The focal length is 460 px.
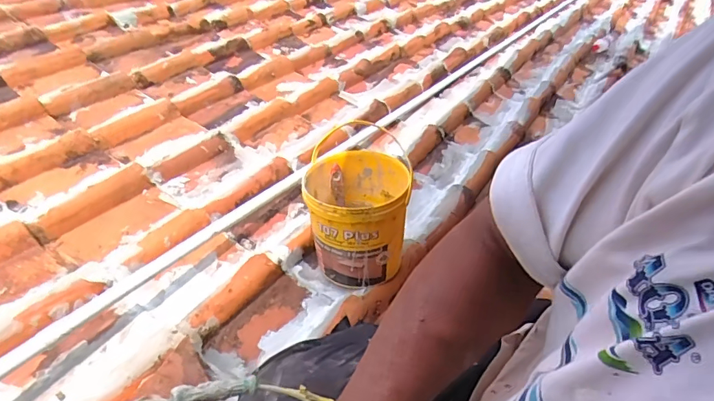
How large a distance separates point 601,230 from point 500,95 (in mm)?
1589

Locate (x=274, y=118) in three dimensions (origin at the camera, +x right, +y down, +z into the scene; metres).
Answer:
(-0.223, -0.223, 1.252)

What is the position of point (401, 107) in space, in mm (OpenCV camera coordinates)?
(141, -291, 1450)

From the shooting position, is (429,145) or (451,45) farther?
(451,45)

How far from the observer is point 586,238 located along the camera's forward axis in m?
0.268

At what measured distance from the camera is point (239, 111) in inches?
51.90

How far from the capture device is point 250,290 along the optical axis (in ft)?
2.636

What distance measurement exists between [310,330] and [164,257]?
0.267m

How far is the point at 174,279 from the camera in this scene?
83.1 cm

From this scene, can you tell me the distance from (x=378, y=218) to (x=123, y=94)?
85.9 centimetres

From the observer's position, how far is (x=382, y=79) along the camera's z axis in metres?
1.640

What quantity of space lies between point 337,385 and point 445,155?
0.922 meters

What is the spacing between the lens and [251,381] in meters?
0.459

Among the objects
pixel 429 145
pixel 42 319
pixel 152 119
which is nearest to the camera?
pixel 42 319

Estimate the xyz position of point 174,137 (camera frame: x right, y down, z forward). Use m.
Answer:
(-0.452, -0.156, 1.145)

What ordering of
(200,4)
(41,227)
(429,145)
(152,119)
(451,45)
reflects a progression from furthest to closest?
(451,45) → (200,4) → (429,145) → (152,119) → (41,227)

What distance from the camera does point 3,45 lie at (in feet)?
4.069

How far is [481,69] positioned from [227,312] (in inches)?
60.99

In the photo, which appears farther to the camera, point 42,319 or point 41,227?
point 41,227

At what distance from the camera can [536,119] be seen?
1603 mm

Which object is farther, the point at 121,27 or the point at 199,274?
the point at 121,27

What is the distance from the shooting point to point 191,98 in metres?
1.280

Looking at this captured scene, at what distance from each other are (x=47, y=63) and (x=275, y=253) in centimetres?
90.9
